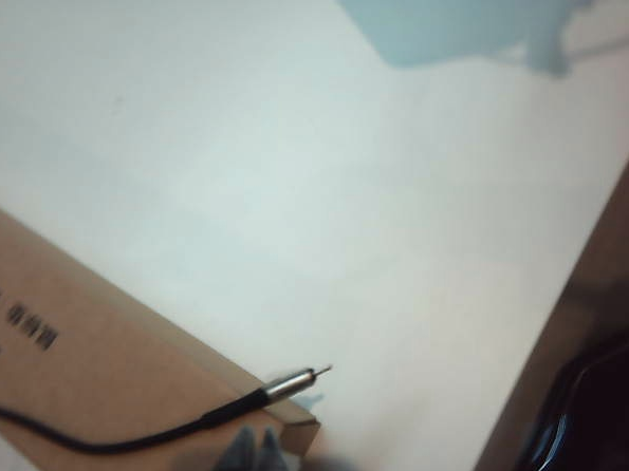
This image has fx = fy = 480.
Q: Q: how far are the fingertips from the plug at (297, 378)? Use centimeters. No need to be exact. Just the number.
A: 8
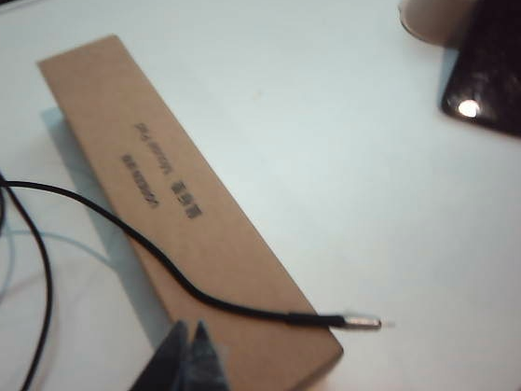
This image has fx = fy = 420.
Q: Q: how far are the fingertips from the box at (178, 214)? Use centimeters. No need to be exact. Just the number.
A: 16
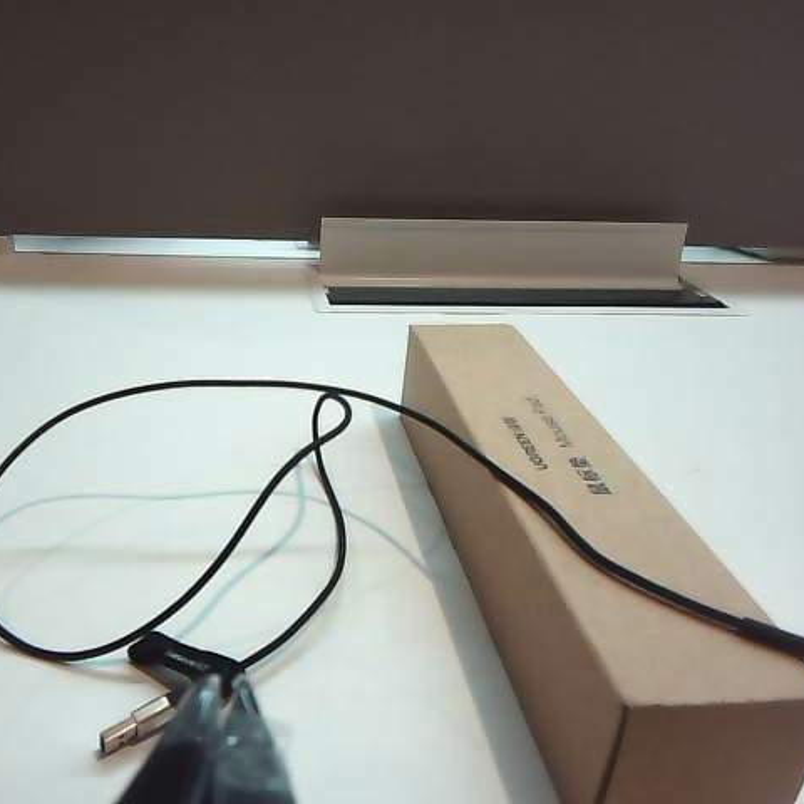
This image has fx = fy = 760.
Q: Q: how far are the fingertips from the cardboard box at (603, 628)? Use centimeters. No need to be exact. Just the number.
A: 18
